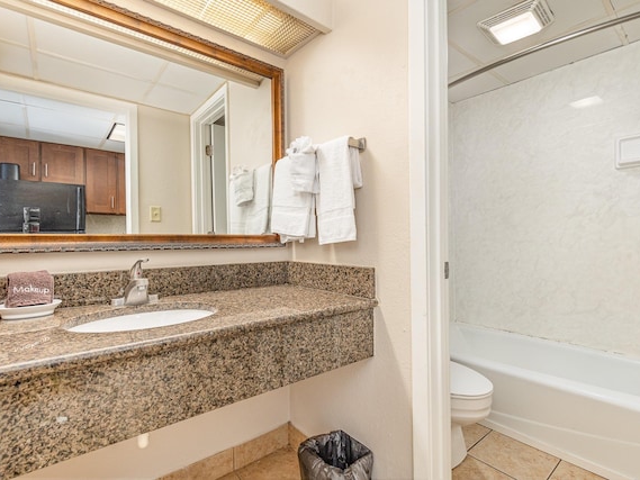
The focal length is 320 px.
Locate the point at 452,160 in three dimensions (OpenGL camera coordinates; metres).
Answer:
(1.08, 0.65, -2.65)

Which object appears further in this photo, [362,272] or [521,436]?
[521,436]

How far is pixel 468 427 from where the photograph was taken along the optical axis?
1829 millimetres

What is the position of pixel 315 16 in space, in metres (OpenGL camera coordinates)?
(-0.02, 0.94, -1.35)

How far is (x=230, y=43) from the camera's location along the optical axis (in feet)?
4.81

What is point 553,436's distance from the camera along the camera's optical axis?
1.61 metres

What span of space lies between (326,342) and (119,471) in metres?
0.93

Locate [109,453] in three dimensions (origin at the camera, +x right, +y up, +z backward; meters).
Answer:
(-0.76, -0.77, -1.15)

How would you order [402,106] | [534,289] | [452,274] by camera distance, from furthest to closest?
[452,274], [534,289], [402,106]

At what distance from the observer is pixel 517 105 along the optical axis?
2251 mm

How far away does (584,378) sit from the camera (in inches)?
76.3

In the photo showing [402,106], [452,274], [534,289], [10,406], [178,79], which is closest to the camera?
[10,406]

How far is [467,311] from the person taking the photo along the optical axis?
2.55m

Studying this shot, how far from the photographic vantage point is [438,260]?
3.46 ft

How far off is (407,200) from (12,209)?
1.29 meters

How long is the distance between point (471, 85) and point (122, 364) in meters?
2.57

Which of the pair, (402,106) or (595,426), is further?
(595,426)

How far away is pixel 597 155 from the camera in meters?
1.94

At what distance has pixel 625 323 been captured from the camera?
1860 mm

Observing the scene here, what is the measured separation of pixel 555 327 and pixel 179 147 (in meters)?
2.44

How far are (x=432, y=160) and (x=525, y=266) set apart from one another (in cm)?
164

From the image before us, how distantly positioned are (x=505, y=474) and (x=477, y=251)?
1.46 m

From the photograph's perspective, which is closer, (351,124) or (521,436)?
(351,124)
